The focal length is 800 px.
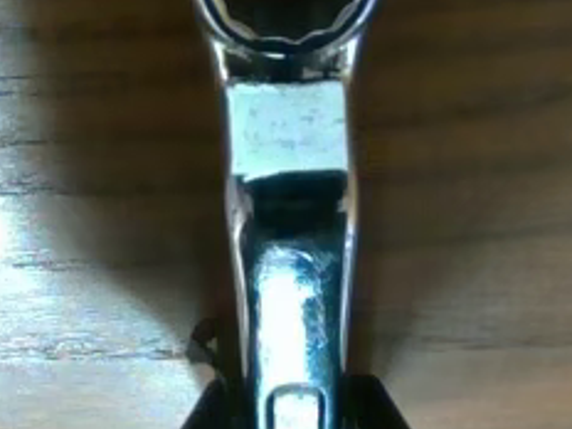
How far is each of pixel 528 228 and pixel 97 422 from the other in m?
0.057

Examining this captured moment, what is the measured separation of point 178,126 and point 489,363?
0.049m

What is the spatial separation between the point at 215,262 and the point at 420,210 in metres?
0.023

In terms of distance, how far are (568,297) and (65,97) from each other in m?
0.061

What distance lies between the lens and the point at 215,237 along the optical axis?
0.086m

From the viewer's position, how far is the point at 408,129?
0.080 meters

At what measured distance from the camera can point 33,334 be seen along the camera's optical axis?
92mm

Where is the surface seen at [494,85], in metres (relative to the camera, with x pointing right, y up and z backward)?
(0.020, 0.013, -0.077)

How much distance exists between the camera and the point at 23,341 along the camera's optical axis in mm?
93

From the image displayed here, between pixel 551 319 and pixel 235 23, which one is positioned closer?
pixel 235 23

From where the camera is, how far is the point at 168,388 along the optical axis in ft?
0.323

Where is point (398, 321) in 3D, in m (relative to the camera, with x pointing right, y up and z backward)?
(0.013, -0.012, -0.095)

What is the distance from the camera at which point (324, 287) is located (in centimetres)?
8.5

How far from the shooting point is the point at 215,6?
0.070 metres

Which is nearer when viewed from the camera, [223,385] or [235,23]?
[235,23]

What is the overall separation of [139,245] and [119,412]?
0.026m

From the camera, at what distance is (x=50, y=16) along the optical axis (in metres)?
0.071

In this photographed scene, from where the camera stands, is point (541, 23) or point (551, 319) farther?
point (551, 319)

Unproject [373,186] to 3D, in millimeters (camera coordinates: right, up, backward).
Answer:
(9, 3, -83)

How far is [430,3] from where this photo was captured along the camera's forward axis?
72 mm
